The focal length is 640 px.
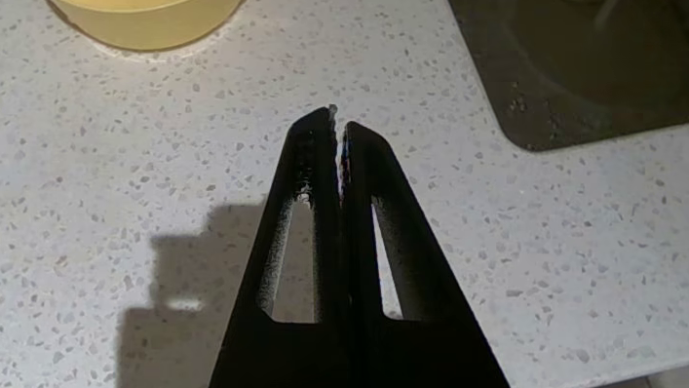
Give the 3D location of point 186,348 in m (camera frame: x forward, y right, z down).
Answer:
(0.250, -0.064, 0.062)

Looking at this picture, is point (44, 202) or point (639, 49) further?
point (639, 49)

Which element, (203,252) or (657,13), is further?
(657,13)

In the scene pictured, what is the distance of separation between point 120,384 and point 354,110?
6.22 inches

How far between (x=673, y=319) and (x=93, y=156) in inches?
10.16

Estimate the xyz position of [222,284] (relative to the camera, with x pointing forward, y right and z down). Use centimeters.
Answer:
(26.1, -5.2, 3.8)

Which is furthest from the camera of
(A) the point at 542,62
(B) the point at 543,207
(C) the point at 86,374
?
(A) the point at 542,62

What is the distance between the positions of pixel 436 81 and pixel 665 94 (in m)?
0.367

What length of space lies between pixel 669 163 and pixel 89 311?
267 millimetres

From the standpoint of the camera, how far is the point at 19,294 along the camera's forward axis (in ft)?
0.820

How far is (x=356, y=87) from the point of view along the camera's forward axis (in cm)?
30.6

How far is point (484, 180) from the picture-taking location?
293 millimetres

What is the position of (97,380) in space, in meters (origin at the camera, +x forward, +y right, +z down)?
(0.241, -0.097, 0.074)

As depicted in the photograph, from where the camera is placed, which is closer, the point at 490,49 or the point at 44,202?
the point at 44,202

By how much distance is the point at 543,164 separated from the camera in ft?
0.985

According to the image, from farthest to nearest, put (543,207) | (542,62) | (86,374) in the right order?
(542,62) → (543,207) → (86,374)

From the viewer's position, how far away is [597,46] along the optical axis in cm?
60.2

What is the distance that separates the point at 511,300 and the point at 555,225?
0.041 metres

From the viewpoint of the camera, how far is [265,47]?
30.9 cm

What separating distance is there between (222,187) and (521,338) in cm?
14.0

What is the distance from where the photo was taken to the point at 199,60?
0.301 m

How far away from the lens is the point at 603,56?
0.599 meters

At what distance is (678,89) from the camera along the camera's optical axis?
593mm
